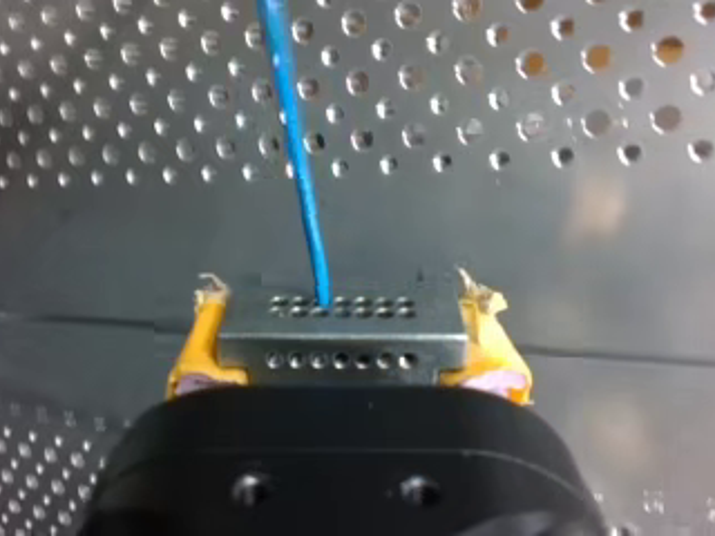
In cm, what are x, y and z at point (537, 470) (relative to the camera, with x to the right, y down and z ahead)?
(2.1, 2.3, 7.7)

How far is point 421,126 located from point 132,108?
12.7 cm

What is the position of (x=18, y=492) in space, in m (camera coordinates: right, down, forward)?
(-0.197, 0.131, 0.384)

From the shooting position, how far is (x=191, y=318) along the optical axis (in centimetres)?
30.1

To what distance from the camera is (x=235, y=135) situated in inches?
10.51

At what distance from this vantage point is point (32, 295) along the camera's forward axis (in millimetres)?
336

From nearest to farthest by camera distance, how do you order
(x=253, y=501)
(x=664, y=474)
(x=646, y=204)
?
(x=253, y=501), (x=646, y=204), (x=664, y=474)

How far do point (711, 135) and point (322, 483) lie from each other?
18.3 cm

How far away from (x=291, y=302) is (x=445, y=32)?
139 mm

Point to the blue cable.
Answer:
(300,157)

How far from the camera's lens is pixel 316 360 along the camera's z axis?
0.120 metres

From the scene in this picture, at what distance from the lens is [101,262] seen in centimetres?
31.2

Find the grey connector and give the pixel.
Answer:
[338, 340]

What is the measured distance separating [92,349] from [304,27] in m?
0.191

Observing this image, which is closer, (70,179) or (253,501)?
(253,501)

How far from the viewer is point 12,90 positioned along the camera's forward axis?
306mm

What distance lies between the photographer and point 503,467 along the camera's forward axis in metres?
0.076

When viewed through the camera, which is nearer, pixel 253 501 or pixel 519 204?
pixel 253 501

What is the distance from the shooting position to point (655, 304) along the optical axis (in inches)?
8.81

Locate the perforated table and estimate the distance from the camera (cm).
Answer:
[593,257], 22.7 cm
